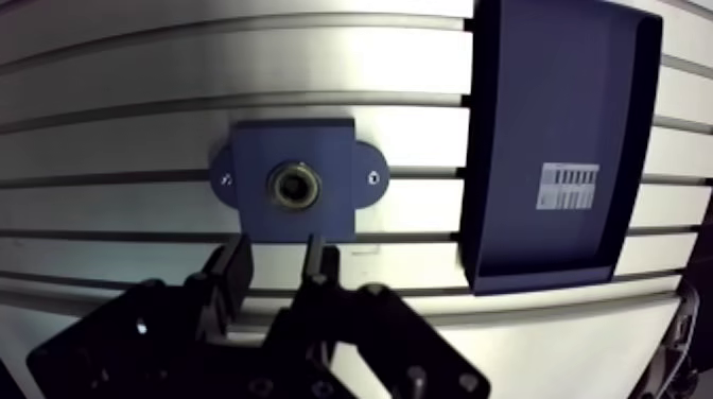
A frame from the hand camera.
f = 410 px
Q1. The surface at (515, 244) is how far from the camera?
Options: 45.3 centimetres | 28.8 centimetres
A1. 28.8 centimetres

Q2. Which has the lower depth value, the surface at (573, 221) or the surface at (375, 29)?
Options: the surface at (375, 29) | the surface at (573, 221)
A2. the surface at (375, 29)

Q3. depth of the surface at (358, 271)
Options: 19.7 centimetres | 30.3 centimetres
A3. 30.3 centimetres

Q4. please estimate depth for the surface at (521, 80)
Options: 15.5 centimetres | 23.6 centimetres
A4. 23.6 centimetres

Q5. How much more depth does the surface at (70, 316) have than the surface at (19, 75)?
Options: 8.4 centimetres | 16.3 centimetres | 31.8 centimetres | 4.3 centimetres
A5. 8.4 centimetres

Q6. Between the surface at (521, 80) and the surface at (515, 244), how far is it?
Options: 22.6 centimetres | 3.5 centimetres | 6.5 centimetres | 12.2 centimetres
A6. 12.2 centimetres

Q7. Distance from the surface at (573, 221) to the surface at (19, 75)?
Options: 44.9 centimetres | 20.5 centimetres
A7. 44.9 centimetres

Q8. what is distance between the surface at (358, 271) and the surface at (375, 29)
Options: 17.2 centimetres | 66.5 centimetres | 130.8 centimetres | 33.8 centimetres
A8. 17.2 centimetres

